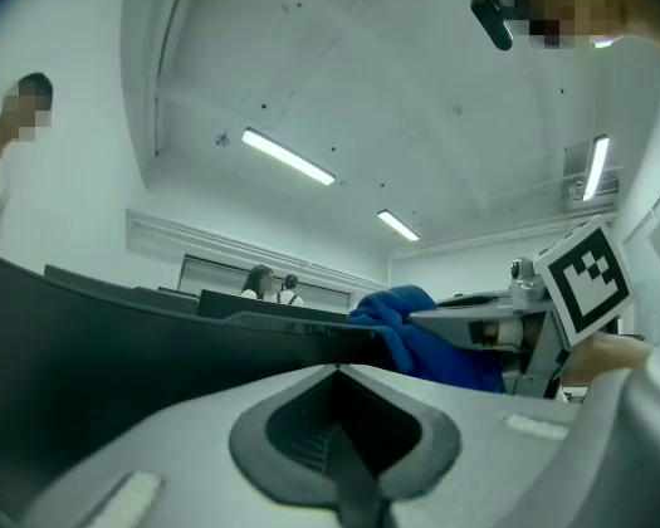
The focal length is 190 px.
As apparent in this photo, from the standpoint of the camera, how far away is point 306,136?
2322 mm

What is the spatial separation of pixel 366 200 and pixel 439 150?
1.535m

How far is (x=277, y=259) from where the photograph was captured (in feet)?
9.842

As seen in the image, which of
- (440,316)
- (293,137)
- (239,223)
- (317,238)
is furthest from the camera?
(317,238)

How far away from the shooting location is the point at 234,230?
284.6 cm

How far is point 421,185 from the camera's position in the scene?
2.873 m

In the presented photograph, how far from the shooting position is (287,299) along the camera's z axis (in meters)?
2.258

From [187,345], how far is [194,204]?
330.6 cm

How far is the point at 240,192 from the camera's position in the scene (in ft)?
9.753

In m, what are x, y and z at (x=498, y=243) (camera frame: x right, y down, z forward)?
(3.269, -0.427, 2.946)

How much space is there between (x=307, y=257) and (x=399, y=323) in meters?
3.428

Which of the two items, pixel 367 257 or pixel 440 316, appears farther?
pixel 367 257

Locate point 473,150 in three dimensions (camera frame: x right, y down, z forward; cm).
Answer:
(193.6, -157.0, 198.8)

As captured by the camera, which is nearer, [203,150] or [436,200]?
[203,150]

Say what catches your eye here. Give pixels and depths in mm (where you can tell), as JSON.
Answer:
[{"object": "monitor", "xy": [68, 350]}, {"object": "cloth", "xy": [415, 331], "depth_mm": 152}]

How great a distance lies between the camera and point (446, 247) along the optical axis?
11.881 ft

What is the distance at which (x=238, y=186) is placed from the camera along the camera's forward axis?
2.957 meters

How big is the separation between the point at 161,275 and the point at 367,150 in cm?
348.4
